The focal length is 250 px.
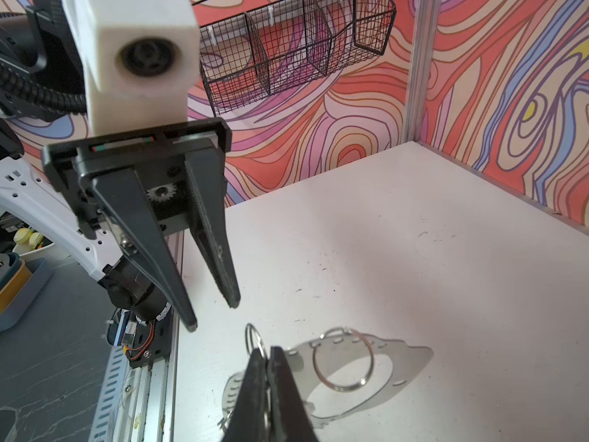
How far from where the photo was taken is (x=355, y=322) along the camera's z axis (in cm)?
40.8

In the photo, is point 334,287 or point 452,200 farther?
point 452,200

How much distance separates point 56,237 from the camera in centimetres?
32.1

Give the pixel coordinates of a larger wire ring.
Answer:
(342, 359)

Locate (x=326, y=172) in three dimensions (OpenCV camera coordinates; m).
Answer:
(0.087, -0.133, 0.741)

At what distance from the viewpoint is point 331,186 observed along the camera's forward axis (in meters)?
0.686

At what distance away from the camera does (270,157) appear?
71.9 centimetres

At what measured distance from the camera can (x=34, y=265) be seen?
56.8cm

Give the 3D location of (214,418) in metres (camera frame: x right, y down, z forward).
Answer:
(-0.112, 0.258, 0.333)

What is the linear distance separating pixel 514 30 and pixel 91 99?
698 millimetres

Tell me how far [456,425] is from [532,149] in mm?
502

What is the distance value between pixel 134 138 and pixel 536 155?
693 millimetres

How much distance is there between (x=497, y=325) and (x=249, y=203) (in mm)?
541

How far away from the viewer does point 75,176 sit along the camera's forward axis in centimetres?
11.9

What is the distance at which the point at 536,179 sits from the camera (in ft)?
1.814

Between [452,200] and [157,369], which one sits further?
[452,200]

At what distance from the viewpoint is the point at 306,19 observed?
1.797 ft

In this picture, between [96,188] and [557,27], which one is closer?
[96,188]
